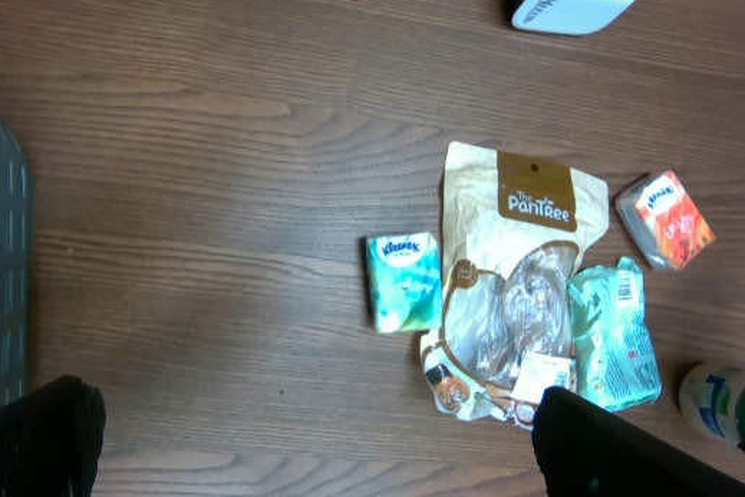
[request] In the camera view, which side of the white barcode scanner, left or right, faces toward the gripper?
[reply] left
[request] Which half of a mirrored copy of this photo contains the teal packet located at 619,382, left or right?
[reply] left
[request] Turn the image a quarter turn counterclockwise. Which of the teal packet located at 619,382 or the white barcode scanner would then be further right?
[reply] the teal packet
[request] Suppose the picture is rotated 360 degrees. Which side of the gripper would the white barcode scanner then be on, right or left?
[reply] right
